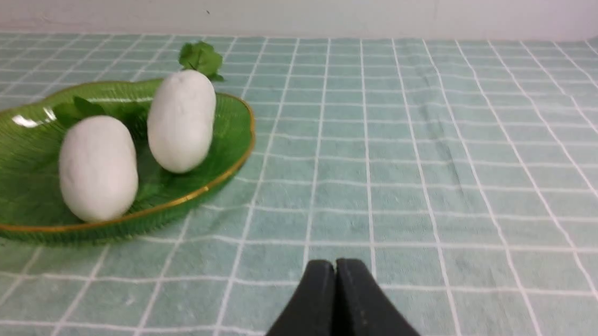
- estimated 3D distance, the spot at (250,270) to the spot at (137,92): 0.264 meters.
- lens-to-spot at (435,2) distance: 0.708 meters.
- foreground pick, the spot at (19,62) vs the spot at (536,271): The spot at (536,271).
